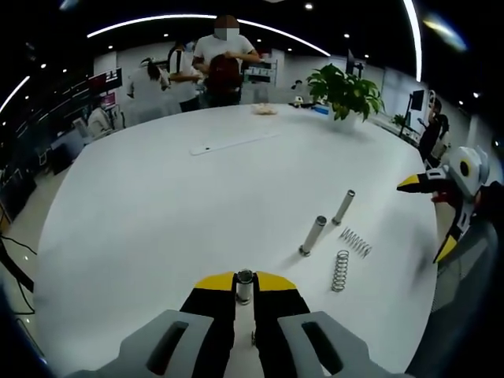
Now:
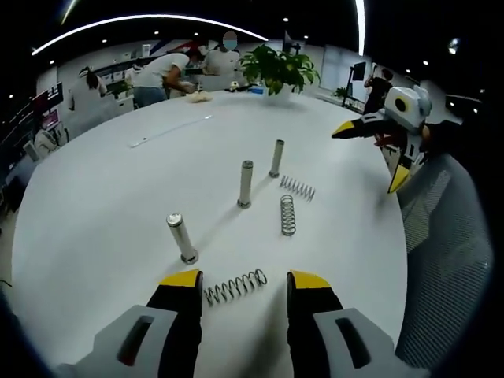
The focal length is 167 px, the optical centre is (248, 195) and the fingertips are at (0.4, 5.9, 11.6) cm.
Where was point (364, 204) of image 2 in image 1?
[408, 267]
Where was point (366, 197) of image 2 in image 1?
[411, 258]
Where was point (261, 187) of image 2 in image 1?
[323, 234]
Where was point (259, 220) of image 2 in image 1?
[314, 271]
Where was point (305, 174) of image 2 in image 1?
[363, 225]
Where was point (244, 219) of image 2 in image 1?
[302, 267]
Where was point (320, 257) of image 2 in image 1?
[357, 316]
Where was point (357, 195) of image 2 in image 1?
[405, 256]
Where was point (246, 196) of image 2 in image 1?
[309, 247]
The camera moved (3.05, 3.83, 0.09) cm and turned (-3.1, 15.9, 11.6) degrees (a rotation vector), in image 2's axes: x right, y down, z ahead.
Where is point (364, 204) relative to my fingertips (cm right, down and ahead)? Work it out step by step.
Same point in image 1: (408, 267)
Lens distortion: too large to triangulate
Depth by eye ~ 22.4 cm
Right of the camera ~ 18.8 cm
Down from the camera ~ 1.4 cm
Offset = (right, down, depth) - fingertips = (18.8, 1.4, 22.4) - (0.4, 5.9, 11.6) = (18.4, -4.5, 10.8) cm
Would the fingertips close on that exact spot? no
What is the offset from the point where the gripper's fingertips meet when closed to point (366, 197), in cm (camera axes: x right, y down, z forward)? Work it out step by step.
Same point in image 1: (411, 258)
Lens distortion: too large to triangulate
Depth by eye ~ 23.9 cm
Right of the camera ~ 20.7 cm
Down from the camera ~ 0.2 cm
Offset = (right, down, depth) - fingertips = (20.7, 0.2, 23.9) - (0.4, 5.9, 11.6) = (20.3, -5.7, 12.3) cm
Would the fingertips close on that exact spot? no
